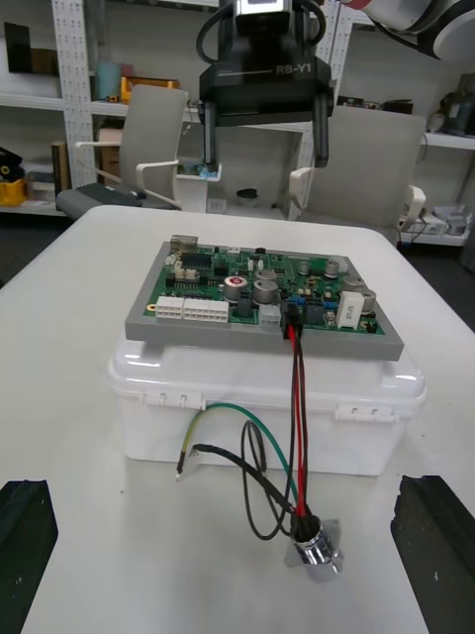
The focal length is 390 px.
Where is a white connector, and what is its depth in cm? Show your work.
Location: (192, 309)
Opposite edges: (183, 308), (227, 312)
Size in the image = sqrt((227 - 183)^2 + (312 - 308)^2) = 44 px
Physical size: about 3.1 cm
Depth = focal length * physical size / size in the image = 390 * 3.1 / 44 = 27.5 cm
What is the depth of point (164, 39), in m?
2.44
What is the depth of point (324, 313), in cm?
29.8
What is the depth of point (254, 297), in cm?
30.2
